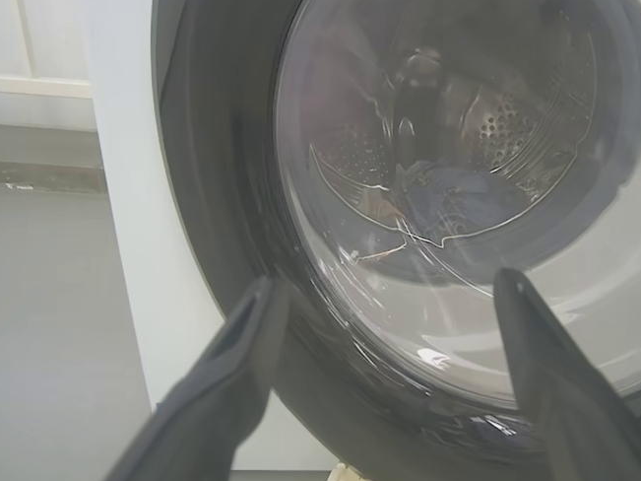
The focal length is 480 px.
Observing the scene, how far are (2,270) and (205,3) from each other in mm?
835

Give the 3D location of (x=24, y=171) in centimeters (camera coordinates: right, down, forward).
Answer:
(-64.4, -15.3, 114.4)

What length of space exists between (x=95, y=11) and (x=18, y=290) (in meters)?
0.70

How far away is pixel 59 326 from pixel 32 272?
0.17 meters

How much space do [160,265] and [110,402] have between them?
348 millimetres

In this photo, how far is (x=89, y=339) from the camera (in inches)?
31.85

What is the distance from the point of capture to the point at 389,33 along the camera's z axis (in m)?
0.35

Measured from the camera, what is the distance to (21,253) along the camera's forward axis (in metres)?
0.99

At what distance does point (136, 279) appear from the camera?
46.4 centimetres

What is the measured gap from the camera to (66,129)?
1.20m

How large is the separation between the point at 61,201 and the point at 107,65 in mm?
909

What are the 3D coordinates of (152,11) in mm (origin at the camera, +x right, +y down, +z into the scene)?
(-113, -154, 328)

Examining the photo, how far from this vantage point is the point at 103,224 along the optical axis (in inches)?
42.07

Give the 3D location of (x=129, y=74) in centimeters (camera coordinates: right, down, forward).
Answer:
(-14.0, -12.3, 36.9)

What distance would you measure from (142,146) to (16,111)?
996mm

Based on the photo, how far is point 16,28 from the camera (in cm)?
101.5

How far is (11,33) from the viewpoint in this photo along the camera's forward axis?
1.02 m

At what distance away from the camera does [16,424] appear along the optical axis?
0.68m
